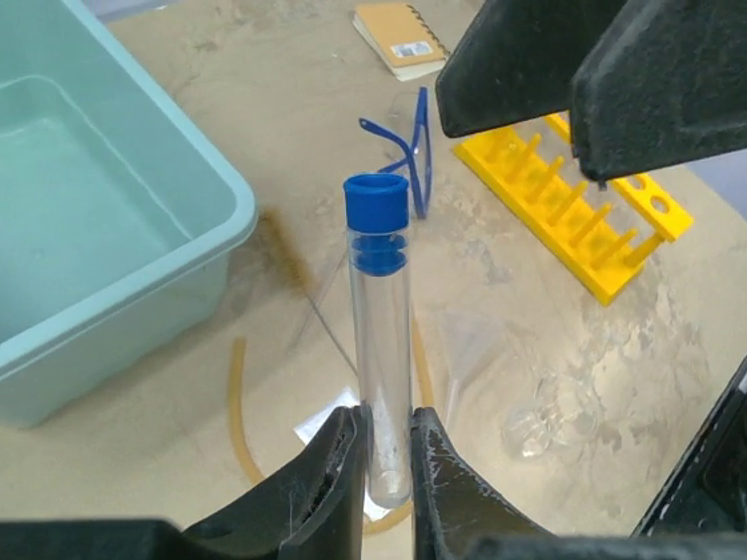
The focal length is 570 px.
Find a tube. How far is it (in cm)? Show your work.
Position in the image: (374, 189)
Opposite edges: (355, 340), (408, 340)
Size in the image = 408 − 355 = 53 px
True size ≈ 1.1 cm
Depth = focal length × true size / size in the image = 570 × 1.1 / 53 = 11.8 cm
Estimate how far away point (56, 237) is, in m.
0.452
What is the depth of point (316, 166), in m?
0.564
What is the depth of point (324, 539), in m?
0.073
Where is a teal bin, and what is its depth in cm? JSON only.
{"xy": [52, 205], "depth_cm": 46.3}
